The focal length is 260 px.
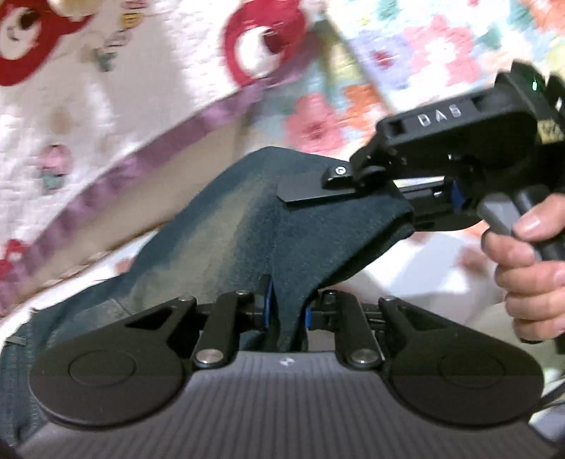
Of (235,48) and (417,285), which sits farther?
(235,48)

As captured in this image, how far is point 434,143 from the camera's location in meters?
0.10

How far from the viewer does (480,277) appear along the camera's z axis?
0.31m

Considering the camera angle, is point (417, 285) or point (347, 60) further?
point (347, 60)

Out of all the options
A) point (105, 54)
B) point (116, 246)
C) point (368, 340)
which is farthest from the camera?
point (116, 246)

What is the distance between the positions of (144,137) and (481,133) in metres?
0.44

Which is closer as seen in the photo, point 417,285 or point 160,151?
point 417,285

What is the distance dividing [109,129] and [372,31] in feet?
1.78

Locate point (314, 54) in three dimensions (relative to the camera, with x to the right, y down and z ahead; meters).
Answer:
(0.064, -0.363, 0.501)

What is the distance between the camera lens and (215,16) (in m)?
0.36

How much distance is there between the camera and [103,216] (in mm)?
389

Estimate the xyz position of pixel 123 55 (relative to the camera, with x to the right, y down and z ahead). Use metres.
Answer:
(-0.260, -0.262, 0.303)

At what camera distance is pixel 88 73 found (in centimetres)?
27.8

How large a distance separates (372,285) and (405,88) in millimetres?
398

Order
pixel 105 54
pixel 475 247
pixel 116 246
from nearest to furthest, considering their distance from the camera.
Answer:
1. pixel 105 54
2. pixel 475 247
3. pixel 116 246

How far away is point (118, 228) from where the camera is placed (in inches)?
16.59

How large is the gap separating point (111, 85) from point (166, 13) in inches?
6.22

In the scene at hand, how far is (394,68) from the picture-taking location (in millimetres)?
449

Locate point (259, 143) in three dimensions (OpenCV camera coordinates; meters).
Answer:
(-0.055, -0.157, 0.528)

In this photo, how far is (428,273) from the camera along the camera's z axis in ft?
1.10

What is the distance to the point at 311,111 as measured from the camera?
1.790 ft

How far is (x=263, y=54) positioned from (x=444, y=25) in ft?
1.22

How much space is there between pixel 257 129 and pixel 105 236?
0.36 m
